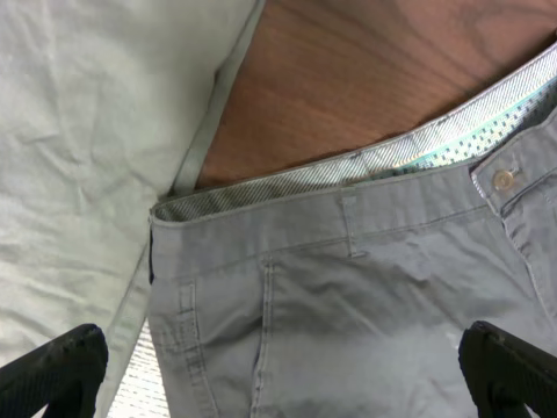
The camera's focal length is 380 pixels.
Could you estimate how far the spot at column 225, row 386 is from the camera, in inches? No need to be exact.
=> 10 in
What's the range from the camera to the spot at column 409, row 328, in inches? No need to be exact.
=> 11 in
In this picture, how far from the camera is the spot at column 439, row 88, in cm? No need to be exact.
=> 28 cm
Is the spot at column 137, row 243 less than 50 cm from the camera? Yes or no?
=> yes
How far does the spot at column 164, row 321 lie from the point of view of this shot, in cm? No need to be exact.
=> 25 cm
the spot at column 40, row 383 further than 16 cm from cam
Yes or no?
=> no
